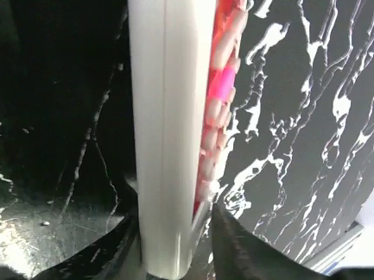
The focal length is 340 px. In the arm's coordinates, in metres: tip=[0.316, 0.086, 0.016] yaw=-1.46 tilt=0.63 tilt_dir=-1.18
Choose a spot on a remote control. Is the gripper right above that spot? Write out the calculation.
Remote control: pixel (164, 115)
Going straight down, the gripper lands at: (165, 197)
Offset right in the image ≈ -0.017 m
Offset up in the image ≈ 0.065 m
Image right, in the arm's axes = (cos(yaw), sin(yaw)) = (cos(-1.46), sin(-1.46)) = (0.111, -0.994)
Image up, in the arm's axes = (-sin(yaw), cos(yaw)) = (0.994, 0.111)
Move = offset right × image right + offset up × image up = -0.017 × (0.111, -0.994) + 0.065 × (0.994, 0.111) = (0.063, 0.024) m
Target = tip + move = (0.316, 0.086) + (0.063, 0.024) = (0.379, 0.110) m
Length of the move = √(0.063² + 0.024²) = 0.067 m
Lined up (within 0.02 m)? 0.067 ≥ 0.02, so no
